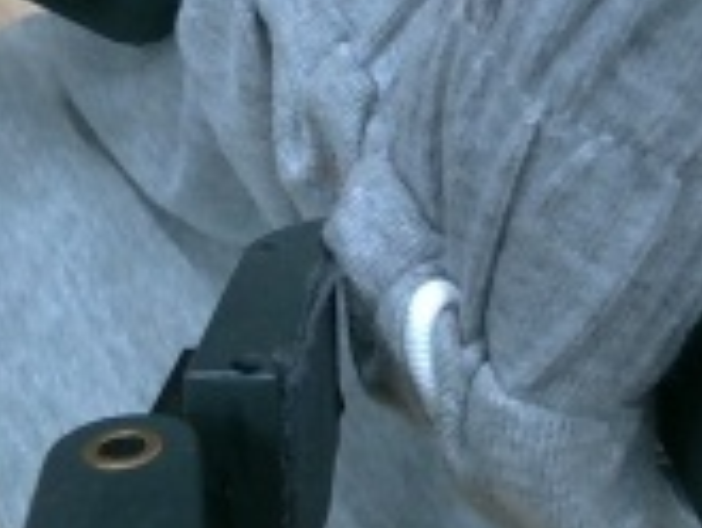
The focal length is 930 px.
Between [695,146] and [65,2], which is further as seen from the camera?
[65,2]

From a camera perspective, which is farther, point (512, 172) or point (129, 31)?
point (129, 31)

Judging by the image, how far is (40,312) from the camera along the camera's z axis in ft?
0.617

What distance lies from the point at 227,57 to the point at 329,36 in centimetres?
2.8

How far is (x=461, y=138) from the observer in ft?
0.276

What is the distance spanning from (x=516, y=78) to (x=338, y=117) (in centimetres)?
3.1

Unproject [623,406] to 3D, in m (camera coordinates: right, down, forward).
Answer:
(0.026, 0.014, 0.087)

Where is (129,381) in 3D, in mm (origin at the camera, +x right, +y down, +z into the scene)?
(-42, 22, 181)

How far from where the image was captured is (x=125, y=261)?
0.192 meters

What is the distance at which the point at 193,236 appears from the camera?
193 mm

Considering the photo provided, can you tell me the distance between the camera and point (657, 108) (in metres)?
0.074

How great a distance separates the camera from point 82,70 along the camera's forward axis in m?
0.201

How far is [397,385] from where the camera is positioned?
0.311 ft

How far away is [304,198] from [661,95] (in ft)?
0.194

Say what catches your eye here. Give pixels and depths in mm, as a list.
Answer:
- white drawstring eyelet (419, 334): 88 mm

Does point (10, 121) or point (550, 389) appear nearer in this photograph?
point (550, 389)

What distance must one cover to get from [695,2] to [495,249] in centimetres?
2.7

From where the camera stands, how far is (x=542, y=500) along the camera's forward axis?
86mm
